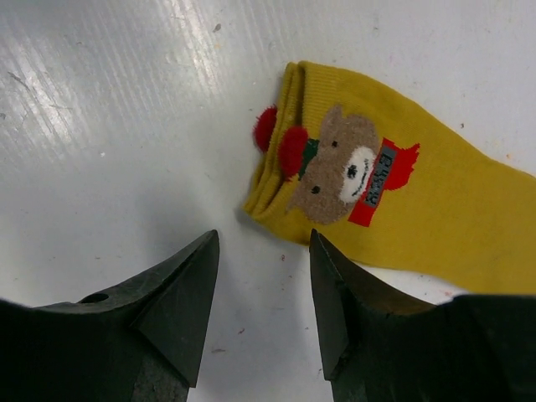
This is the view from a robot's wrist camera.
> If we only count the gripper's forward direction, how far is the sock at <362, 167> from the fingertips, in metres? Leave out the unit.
0.031
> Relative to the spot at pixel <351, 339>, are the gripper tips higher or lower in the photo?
higher
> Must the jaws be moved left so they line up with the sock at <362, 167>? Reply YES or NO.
NO
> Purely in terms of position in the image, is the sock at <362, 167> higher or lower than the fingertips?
higher
